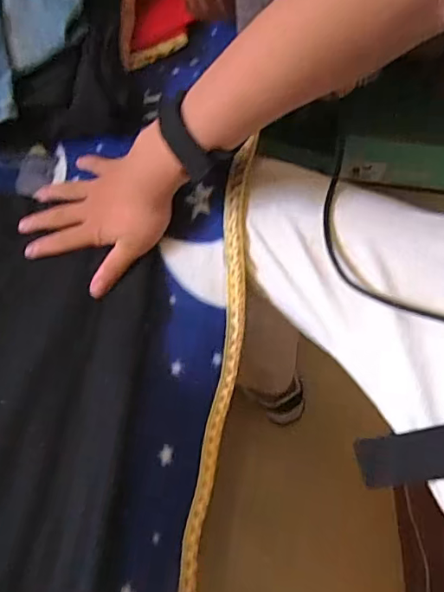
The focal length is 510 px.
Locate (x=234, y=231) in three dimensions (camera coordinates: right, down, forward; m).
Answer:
(0.010, -0.056, 0.431)

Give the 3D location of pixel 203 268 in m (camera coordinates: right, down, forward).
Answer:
(-0.017, -0.025, 0.444)

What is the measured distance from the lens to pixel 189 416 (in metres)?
0.440

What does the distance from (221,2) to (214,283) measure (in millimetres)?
269

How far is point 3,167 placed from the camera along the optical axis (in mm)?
527

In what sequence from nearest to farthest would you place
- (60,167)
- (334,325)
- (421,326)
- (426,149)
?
(421,326), (334,325), (60,167), (426,149)

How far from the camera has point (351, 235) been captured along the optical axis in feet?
1.285

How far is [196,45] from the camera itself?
547 mm

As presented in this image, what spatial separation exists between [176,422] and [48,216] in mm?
229

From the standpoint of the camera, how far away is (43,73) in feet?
1.546

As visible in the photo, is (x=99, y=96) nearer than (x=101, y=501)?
No

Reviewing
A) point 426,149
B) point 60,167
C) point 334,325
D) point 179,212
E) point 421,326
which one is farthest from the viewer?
point 426,149

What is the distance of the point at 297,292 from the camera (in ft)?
1.401

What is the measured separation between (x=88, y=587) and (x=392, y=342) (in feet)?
0.954

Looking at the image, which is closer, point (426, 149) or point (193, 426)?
point (193, 426)

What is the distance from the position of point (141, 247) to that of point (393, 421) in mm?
235

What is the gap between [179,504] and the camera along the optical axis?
0.423 meters

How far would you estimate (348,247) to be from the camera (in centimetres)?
39.0

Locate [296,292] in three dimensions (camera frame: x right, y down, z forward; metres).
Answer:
(0.060, -0.005, 0.427)

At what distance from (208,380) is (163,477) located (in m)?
0.087

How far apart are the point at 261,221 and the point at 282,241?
0.080 ft

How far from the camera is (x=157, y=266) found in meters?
0.450

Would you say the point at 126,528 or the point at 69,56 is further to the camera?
the point at 69,56
